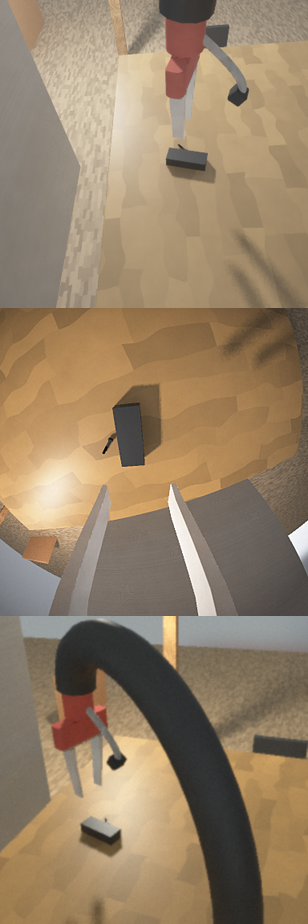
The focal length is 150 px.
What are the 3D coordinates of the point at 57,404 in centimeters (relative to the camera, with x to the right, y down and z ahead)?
(-15.2, -9.4, 18.8)

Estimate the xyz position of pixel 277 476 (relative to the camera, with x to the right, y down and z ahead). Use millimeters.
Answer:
(1411, 156, 1267)

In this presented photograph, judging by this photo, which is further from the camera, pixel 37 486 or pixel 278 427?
pixel 37 486

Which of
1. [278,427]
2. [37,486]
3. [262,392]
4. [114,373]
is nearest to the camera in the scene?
[114,373]

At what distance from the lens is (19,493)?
0.916 feet

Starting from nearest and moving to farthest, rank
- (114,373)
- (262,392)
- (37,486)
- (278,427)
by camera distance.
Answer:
(114,373) → (262,392) → (278,427) → (37,486)

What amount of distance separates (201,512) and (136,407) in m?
0.599

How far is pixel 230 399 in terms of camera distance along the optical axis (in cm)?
20.9

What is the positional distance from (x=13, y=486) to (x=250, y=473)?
0.612 metres

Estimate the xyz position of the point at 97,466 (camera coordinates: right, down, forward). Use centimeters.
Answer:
(-10.3, 0.8, 25.5)

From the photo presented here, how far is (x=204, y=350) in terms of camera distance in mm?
167

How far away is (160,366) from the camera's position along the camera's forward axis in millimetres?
179

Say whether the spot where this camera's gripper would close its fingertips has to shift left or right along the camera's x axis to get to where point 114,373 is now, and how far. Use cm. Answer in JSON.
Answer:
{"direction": "left", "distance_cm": 4.1}

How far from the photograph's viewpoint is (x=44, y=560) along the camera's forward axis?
46.94 inches

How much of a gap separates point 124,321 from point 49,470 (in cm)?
30.4

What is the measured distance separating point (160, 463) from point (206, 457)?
0.089 meters

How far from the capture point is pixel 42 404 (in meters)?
0.182

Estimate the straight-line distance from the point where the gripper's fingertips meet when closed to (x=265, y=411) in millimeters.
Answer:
283

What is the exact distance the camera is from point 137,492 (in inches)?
11.64

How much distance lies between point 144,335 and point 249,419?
0.742 feet

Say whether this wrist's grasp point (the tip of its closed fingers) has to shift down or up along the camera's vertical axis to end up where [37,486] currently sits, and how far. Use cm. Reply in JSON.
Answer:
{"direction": "down", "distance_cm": 3.1}

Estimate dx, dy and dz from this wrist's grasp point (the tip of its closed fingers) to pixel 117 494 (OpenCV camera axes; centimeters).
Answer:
(-6.3, 4.0, 16.9)

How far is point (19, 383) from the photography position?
0.152 metres

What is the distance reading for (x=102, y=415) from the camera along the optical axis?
20.9 cm

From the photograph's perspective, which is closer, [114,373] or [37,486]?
[114,373]

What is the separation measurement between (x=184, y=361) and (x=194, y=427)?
0.107 metres
